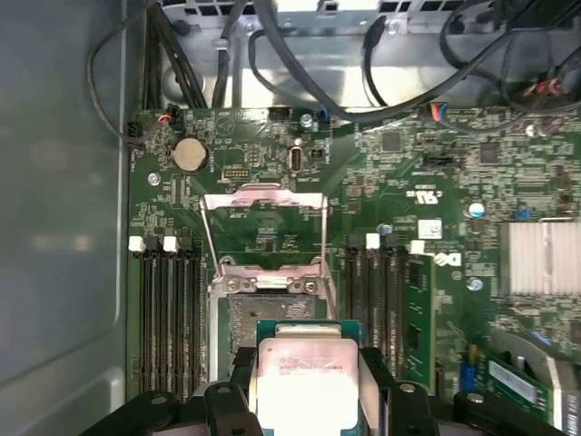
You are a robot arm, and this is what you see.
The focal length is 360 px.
how far away is the grey case wall at pixel (64, 228) from the cpu cover at pixel (262, 198)
Report lengths in inches. Just the number. Answer: 4.1
Say the depth of the socket at pixel (270, 312). Report lengths in inches. Just the number. Answer: 8.4
How far does the grey case wall at pixel (64, 228) lie from the point of view of this shot? Report lengths in inches. Just the number. Answer: 6.6
